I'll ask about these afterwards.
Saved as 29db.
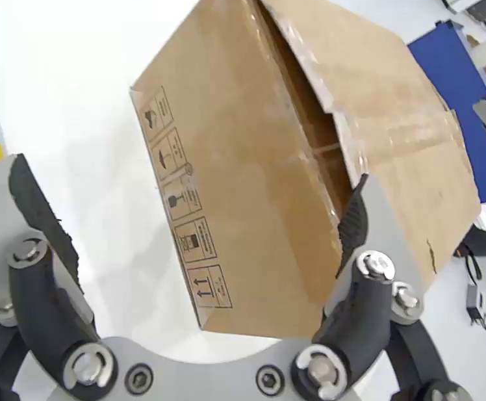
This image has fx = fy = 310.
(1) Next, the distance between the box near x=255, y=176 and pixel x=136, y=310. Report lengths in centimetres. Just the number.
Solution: 14.5
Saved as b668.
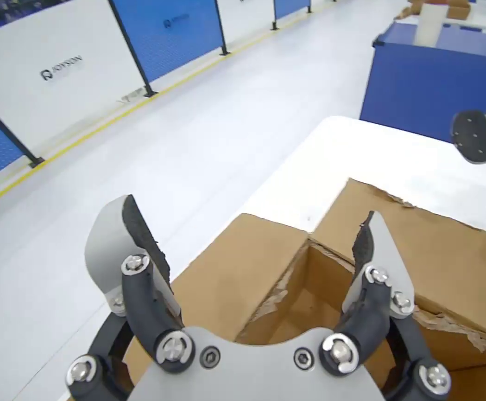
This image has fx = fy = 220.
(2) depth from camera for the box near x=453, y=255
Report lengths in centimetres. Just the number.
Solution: 23.3
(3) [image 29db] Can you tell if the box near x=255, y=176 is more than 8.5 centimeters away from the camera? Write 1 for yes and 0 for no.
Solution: 1
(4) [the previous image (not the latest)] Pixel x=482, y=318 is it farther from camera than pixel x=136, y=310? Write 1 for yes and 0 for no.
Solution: 1
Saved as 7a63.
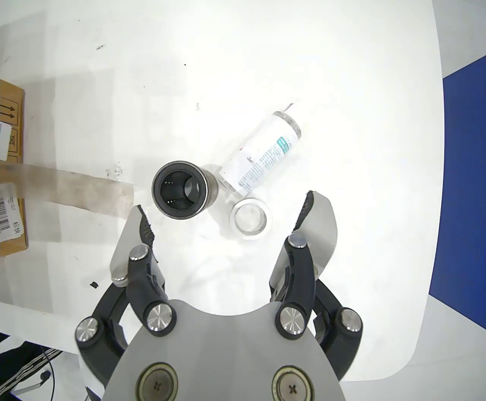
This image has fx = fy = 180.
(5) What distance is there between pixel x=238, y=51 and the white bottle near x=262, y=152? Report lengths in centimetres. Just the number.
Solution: 13.8
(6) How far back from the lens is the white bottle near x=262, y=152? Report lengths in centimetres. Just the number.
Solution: 18.2
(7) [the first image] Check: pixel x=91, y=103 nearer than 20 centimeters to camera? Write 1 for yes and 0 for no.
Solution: 0
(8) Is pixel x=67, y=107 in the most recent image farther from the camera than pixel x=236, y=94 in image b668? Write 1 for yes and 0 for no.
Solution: 0
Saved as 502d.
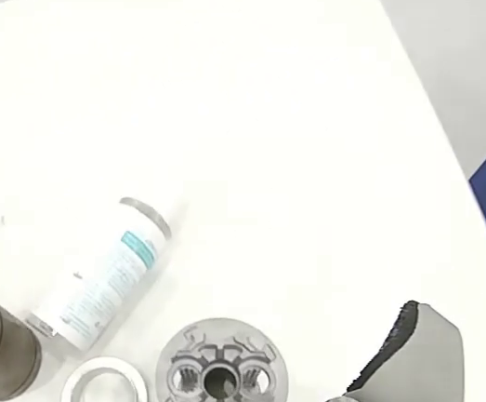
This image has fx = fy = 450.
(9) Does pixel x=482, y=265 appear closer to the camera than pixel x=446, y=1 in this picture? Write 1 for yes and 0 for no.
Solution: 1
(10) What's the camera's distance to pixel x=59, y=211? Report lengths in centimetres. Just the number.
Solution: 29.7
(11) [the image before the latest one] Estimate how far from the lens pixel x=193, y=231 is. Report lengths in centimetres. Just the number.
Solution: 23.5
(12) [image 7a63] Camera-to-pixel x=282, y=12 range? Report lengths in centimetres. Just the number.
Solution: 20.6
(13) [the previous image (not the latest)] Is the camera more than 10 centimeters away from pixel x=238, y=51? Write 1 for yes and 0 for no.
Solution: 1
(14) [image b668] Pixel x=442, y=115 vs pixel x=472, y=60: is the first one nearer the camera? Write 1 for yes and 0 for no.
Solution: 0
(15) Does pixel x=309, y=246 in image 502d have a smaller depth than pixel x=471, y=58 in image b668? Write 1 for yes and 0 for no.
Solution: 1
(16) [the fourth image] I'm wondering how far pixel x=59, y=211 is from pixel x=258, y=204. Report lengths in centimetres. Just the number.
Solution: 13.6
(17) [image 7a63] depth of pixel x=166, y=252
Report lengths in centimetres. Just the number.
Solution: 24.0
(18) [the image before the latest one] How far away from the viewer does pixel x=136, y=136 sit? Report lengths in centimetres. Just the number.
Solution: 23.5
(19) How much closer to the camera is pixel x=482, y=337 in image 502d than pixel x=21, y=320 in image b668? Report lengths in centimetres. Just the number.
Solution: 85.9
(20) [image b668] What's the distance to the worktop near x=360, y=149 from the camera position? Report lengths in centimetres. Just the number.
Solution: 60.7
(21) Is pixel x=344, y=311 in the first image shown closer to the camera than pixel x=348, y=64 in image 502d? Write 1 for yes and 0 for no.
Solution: 1
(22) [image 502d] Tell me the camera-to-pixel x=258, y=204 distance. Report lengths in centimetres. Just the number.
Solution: 30.1
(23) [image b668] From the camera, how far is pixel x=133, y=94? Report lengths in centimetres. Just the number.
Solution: 264.7
